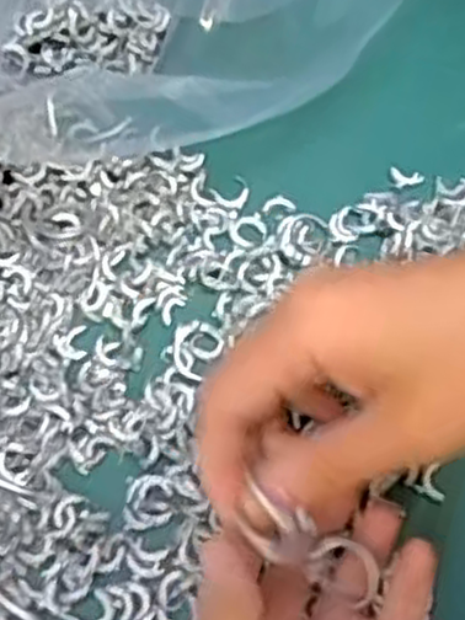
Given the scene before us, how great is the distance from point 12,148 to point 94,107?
40 millimetres

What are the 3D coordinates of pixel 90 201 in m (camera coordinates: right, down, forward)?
(-0.059, -0.045, 0.384)

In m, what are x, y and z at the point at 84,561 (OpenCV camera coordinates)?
(-0.052, 0.088, 0.323)

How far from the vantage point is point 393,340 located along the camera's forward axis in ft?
0.772

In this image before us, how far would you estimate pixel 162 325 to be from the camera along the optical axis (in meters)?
0.364

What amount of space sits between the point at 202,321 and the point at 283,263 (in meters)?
0.041

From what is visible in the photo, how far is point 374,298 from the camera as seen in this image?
0.238 m

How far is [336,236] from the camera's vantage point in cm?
37.4

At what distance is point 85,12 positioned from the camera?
0.399 metres

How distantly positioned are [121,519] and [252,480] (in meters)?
0.091

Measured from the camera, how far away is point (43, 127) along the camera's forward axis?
394 millimetres

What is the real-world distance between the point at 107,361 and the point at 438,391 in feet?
0.521

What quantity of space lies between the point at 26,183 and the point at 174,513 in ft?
0.491

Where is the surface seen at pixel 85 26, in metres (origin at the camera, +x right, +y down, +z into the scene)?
(-0.063, -0.122, 0.400)

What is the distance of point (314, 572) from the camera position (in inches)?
11.51

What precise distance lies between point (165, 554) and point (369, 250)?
143 millimetres

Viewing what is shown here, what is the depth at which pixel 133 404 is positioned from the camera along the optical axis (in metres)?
0.348

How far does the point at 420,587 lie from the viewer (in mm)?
277
